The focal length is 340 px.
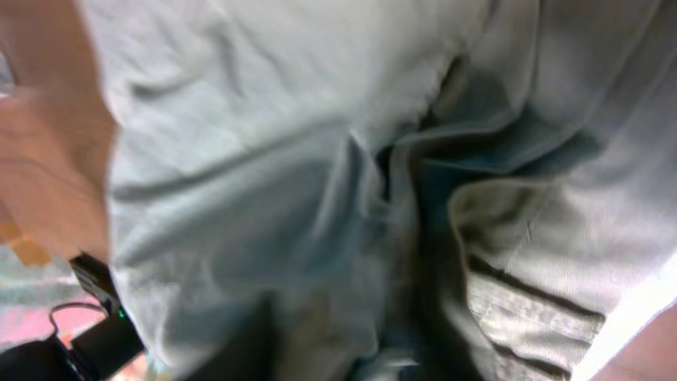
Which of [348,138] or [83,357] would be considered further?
[83,357]

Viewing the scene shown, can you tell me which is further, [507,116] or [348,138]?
[348,138]

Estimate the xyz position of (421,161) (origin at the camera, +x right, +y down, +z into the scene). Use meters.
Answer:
(0.035, -0.011, 0.138)

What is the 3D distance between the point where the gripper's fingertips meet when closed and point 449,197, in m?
0.068

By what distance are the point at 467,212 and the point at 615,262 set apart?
0.054m

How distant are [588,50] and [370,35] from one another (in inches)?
2.92

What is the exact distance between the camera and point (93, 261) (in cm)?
49.9

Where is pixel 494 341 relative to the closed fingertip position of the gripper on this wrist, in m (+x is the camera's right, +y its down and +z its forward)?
(0.071, 0.033, 0.058)

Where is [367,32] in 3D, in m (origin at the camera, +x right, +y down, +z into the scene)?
(0.013, -0.063, 0.137)

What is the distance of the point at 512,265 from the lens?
14.3 centimetres

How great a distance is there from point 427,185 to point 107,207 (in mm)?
384

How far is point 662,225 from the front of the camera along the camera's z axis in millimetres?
112

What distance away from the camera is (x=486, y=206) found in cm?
13.5

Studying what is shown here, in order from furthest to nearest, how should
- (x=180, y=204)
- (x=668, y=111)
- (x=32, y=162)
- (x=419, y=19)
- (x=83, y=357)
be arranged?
(x=32, y=162) > (x=83, y=357) > (x=180, y=204) > (x=419, y=19) > (x=668, y=111)

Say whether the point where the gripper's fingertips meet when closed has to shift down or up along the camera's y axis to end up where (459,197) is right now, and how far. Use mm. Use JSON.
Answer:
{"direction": "up", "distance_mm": 32}

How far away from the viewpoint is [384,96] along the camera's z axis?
0.475ft

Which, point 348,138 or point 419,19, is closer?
point 419,19

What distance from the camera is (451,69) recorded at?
0.426 feet

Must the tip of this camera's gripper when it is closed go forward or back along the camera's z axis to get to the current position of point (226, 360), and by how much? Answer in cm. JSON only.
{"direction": "back", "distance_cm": 3.7}

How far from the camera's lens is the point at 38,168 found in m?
0.469

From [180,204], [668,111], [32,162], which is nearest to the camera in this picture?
[668,111]

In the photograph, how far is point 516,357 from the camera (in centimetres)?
15.2

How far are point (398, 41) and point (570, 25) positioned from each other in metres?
0.056

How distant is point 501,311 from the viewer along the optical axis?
14.8cm

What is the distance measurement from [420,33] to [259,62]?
3.17 inches

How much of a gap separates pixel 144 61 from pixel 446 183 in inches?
7.67

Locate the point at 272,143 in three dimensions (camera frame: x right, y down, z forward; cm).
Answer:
(-3.3, -2.4, 17.8)
